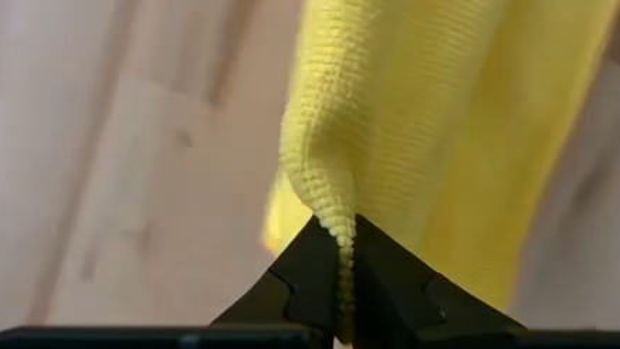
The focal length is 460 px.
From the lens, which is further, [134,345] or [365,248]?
[365,248]

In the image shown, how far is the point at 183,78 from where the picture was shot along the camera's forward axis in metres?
0.169

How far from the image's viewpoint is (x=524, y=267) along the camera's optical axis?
169mm

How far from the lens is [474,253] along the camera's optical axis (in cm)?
15.9

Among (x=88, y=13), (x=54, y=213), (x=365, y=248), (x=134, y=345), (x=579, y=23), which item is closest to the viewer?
(x=134, y=345)

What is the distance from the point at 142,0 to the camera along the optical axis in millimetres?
163

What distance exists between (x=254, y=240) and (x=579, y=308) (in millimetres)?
124

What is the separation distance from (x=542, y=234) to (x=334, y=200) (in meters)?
0.107

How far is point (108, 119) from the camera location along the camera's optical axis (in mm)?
176

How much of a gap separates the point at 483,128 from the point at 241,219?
94mm

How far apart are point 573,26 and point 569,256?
80 millimetres

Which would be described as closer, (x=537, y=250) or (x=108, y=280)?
(x=537, y=250)

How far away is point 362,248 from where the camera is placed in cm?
8.4

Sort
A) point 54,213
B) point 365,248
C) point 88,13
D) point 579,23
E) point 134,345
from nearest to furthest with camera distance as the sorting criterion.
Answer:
point 134,345
point 365,248
point 579,23
point 88,13
point 54,213

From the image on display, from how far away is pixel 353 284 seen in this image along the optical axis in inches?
3.34

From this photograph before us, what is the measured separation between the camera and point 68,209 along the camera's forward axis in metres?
0.188

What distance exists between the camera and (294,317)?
6.1cm

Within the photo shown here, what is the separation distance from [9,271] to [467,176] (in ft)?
0.635

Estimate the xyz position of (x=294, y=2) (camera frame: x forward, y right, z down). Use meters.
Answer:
(0.157, -0.005, -0.060)

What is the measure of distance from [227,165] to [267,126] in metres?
0.022

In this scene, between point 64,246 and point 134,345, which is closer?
point 134,345

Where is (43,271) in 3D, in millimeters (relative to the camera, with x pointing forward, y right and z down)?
(196, -115, 42)

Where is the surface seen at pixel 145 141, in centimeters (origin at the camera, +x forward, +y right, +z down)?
(17.6, -6.4, -1.3)
